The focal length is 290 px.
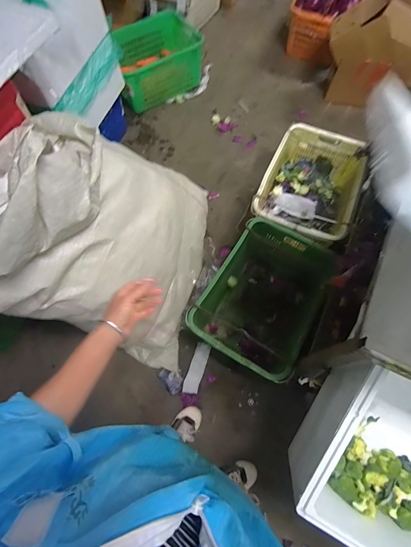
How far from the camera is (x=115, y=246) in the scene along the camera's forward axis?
0.92 meters

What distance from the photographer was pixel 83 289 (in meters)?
0.89

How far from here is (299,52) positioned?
6.341 ft

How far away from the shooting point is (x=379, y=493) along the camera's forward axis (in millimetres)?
757

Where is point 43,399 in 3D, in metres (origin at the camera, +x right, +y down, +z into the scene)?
(-0.225, 0.175, 0.404)

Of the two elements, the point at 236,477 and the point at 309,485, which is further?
the point at 236,477

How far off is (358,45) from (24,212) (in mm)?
1921

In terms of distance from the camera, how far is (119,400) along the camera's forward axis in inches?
48.56

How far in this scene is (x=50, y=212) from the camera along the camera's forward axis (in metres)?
0.68

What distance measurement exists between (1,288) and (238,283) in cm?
98.3

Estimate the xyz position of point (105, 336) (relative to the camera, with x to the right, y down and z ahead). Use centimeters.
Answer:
(-16.3, 10.3, 47.5)

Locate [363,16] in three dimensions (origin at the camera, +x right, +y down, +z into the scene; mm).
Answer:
(812, -1321, 1494)

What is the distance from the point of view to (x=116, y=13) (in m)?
1.76

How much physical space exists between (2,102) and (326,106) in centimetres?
182.0

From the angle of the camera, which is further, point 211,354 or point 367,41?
point 367,41

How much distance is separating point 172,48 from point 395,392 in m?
2.25

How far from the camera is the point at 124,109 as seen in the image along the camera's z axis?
1.76 metres

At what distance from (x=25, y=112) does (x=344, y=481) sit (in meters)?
1.49

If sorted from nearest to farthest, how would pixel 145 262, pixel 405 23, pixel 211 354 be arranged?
pixel 145 262, pixel 211 354, pixel 405 23

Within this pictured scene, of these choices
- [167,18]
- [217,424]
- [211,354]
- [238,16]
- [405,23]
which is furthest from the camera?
[238,16]

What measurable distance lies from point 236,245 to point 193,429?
2.538 ft

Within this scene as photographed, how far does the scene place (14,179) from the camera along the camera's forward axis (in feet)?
1.91

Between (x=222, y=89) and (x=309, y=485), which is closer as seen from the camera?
(x=309, y=485)
